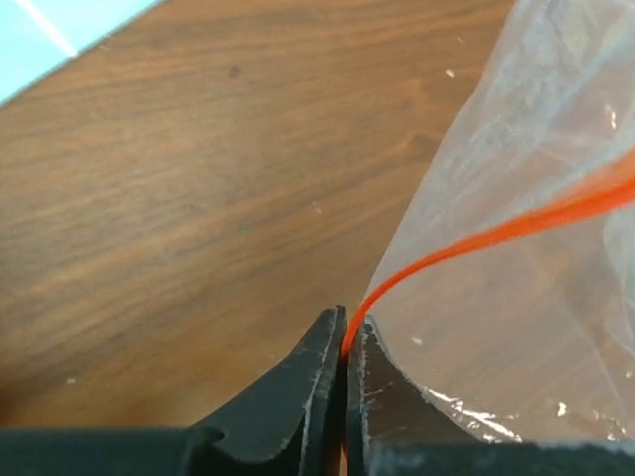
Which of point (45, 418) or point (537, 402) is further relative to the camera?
point (537, 402)

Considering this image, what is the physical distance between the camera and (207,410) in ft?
0.738

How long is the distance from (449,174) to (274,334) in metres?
0.131

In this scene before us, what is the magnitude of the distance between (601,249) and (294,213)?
202mm

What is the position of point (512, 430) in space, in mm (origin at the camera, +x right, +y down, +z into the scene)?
(104, 103, 292)

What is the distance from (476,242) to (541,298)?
5.2cm

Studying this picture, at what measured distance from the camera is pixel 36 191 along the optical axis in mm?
211

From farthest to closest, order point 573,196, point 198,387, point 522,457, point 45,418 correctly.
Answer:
point 573,196 → point 198,387 → point 45,418 → point 522,457

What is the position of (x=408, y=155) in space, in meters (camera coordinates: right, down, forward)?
(0.045, -0.041, 0.275)

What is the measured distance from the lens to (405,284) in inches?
11.27

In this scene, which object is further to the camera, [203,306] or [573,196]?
[573,196]

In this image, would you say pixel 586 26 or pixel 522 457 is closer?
pixel 522 457

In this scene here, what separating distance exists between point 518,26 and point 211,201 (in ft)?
0.685

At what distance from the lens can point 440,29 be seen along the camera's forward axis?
0.292 m

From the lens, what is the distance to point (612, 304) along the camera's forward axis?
32.5cm

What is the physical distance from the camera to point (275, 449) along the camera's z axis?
0.067 metres

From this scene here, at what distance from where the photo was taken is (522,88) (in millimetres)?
316

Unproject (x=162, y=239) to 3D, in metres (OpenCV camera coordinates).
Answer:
(-0.059, 0.001, 0.226)

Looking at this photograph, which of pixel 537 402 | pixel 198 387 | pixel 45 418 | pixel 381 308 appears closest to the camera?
pixel 45 418

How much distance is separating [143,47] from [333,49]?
0.276 feet

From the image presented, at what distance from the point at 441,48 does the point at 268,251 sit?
0.144m

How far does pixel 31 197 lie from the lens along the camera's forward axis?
21.0cm

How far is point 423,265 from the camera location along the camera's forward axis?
0.964 feet
